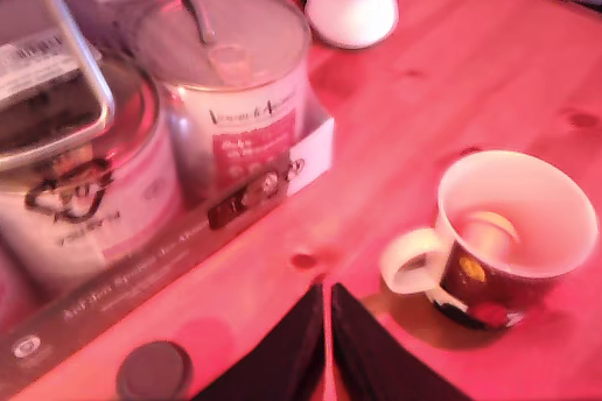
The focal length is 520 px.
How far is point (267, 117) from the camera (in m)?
0.295
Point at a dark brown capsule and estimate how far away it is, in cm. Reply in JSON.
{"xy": [154, 370], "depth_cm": 25.3}
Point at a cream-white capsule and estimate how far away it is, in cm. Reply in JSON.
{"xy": [487, 236], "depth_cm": 31.3}
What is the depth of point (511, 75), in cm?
47.3
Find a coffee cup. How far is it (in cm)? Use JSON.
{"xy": [512, 251], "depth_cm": 32.4}
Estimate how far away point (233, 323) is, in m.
0.314
